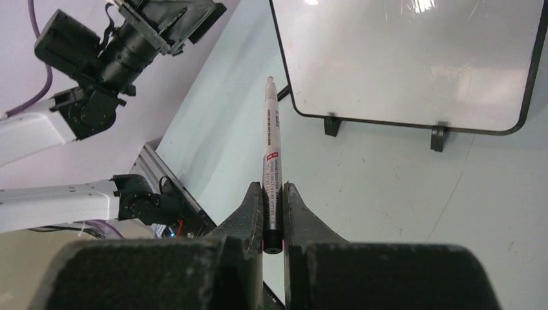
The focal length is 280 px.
**Estimate depth: pixel (332, 236).**
7.8 cm

**Report the depth value at pixel (324, 161).**
43.9 cm

**Range to pixel (28, 168)?**
67.2 cm

**Compute the depth of pixel (189, 73) in camera coordinates.**
81.8 cm

**which one closer to camera, pixel (205, 53) or pixel (413, 139)?**
pixel (413, 139)

**Is pixel (93, 168) more than 170 cm from where the picture was taken?**
no

**Any idea how far pixel (324, 161) is from pixel (413, 139)?**
13.3 cm

